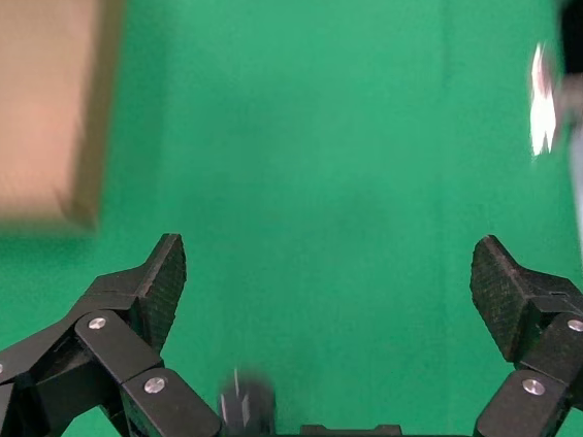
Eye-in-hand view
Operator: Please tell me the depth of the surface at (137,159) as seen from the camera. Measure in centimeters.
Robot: 34.4
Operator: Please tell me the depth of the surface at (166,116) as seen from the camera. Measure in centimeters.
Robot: 35.4
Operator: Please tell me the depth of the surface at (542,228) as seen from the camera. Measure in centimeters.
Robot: 33.0
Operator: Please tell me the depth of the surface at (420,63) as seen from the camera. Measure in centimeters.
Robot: 36.6
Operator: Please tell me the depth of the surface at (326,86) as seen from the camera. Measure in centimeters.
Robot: 36.0
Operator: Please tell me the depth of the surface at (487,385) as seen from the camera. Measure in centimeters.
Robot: 30.1
